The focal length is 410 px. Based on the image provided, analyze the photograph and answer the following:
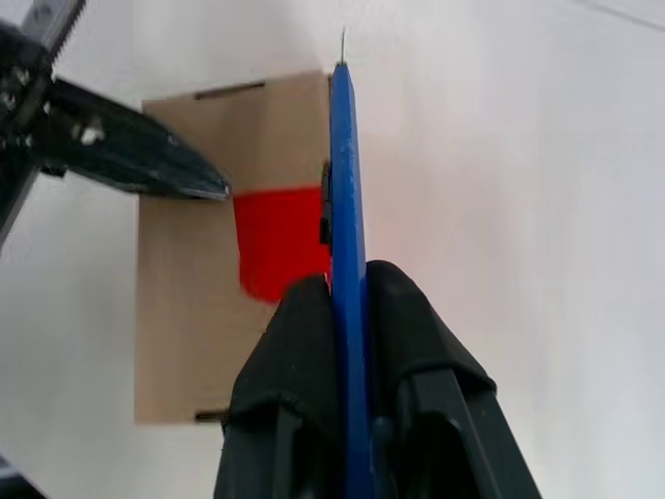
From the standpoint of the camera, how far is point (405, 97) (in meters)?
0.258

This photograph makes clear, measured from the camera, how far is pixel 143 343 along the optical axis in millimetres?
158

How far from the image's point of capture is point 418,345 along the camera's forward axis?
6.3 centimetres

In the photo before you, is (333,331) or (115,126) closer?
(333,331)

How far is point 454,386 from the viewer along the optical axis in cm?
5.9

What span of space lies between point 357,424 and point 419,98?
23.6 cm

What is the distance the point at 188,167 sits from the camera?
0.152 metres

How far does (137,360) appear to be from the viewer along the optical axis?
157 mm

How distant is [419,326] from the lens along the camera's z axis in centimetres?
6.7

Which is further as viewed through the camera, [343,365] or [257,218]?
[257,218]

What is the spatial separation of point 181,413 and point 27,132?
0.114 meters

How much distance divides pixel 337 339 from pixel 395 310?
0.44 inches

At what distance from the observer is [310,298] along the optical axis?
76mm

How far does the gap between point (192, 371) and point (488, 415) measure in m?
0.119

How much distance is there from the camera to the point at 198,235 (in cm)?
16.4

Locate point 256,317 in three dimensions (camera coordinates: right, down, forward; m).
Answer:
(-0.026, 0.025, 0.152)

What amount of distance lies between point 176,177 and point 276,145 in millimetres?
42

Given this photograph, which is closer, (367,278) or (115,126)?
(367,278)

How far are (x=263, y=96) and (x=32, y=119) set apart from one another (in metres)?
0.084

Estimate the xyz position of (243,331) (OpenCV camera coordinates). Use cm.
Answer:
(-3.1, 3.0, 15.2)

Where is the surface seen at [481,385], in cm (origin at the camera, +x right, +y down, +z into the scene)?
(2.4, 2.1, 6.3)
